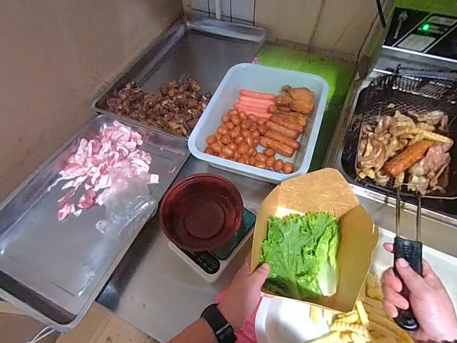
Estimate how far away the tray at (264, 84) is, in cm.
71.5
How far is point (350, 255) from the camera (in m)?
0.37
